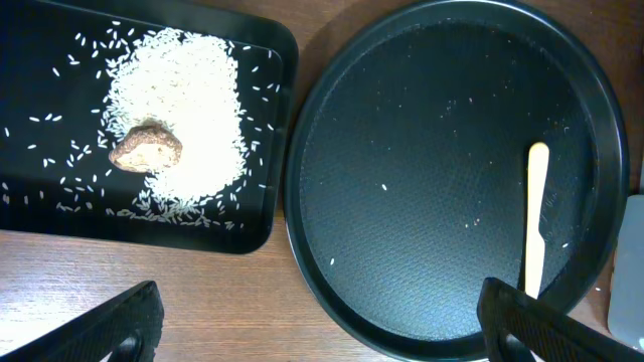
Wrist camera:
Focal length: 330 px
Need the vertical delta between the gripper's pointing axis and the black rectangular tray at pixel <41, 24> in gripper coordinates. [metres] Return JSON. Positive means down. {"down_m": -0.071}
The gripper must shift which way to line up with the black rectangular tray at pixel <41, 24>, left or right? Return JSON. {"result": "left"}
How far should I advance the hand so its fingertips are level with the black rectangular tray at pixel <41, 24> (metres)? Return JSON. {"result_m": 0.217}
